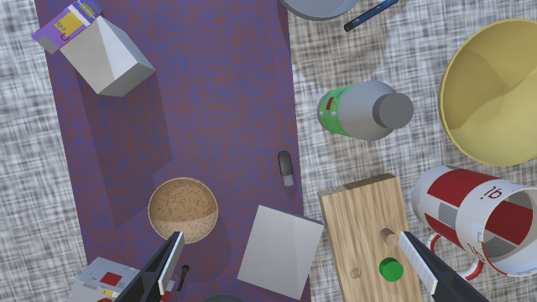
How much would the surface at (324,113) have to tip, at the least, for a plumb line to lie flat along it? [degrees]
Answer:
0
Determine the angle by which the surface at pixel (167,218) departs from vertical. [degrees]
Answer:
41
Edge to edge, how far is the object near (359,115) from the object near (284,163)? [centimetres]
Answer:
5.8
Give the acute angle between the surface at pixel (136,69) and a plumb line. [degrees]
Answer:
1
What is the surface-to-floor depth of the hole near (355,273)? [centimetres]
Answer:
0.3
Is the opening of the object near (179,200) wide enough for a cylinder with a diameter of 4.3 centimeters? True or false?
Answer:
True.
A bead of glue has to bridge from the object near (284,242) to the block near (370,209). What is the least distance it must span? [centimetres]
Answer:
0.4
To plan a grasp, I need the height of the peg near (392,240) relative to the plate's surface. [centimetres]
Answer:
1.9
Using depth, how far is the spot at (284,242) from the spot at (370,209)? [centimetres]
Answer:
12.6
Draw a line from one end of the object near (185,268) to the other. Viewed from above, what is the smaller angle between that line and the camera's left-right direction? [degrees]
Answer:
72
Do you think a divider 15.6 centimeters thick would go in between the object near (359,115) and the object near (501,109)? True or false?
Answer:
False.
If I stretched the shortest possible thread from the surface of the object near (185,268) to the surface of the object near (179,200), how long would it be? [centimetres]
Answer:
4.9
